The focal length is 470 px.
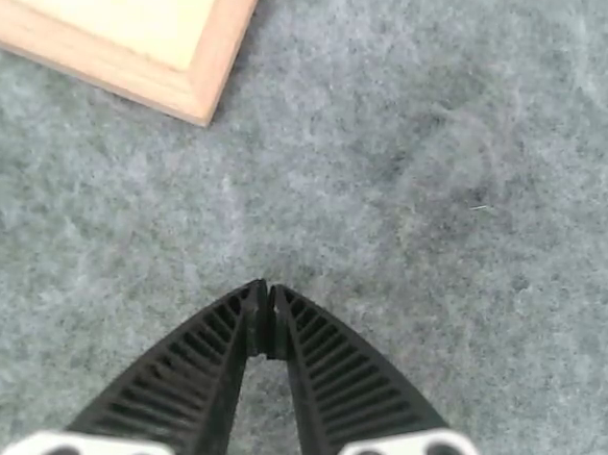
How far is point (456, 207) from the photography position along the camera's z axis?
0.479 ft

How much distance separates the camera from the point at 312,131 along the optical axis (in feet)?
0.45

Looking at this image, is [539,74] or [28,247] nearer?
[28,247]

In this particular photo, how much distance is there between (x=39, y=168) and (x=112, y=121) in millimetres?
22

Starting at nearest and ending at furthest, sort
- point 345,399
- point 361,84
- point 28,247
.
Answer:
point 345,399 → point 28,247 → point 361,84

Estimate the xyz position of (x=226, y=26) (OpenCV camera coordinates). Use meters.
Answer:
(-0.022, -0.057, 0.132)

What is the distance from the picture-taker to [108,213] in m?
0.13

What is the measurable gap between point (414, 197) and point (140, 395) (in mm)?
95

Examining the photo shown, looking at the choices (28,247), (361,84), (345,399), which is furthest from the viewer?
(361,84)

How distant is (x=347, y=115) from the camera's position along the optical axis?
14.1 centimetres

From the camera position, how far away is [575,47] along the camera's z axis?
157 millimetres

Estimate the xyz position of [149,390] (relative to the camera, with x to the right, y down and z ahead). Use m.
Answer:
(-0.029, 0.030, 0.088)

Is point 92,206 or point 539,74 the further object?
point 539,74

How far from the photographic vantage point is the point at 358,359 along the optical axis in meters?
0.10

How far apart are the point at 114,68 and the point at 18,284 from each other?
0.200ft

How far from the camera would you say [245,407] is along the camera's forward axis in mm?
130

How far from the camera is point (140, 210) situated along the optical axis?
128mm

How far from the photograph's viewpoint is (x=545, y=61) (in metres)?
0.15

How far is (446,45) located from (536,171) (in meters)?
0.05

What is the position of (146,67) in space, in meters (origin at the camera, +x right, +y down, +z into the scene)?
(-0.041, -0.041, 0.121)

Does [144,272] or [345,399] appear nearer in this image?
[345,399]

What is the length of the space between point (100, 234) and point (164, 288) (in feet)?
0.07

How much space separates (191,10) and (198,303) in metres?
0.08
